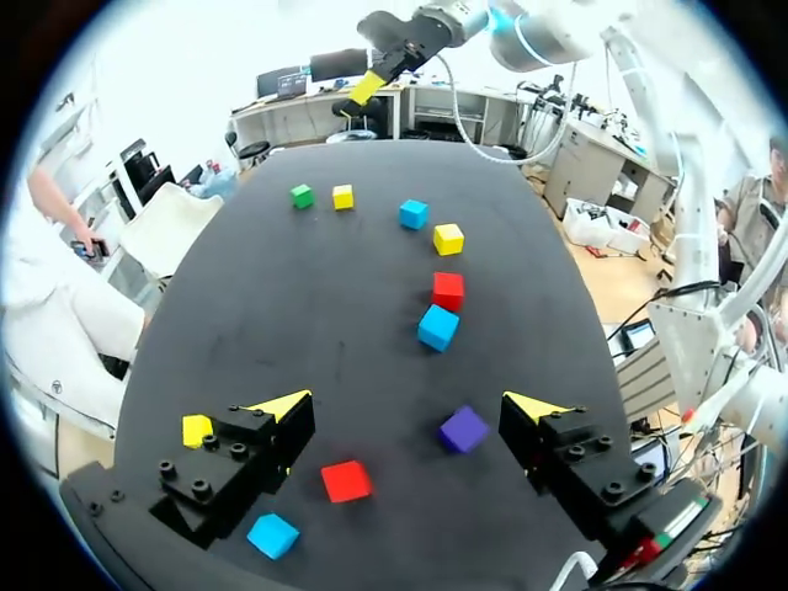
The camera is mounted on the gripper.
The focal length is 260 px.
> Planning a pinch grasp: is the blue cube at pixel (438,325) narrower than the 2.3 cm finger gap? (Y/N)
N
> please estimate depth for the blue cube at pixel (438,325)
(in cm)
24.5 cm
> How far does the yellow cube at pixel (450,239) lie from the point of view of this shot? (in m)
0.322 m
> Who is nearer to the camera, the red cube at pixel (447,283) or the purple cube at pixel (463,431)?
The purple cube
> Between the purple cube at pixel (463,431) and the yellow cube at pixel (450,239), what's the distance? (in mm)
228 mm
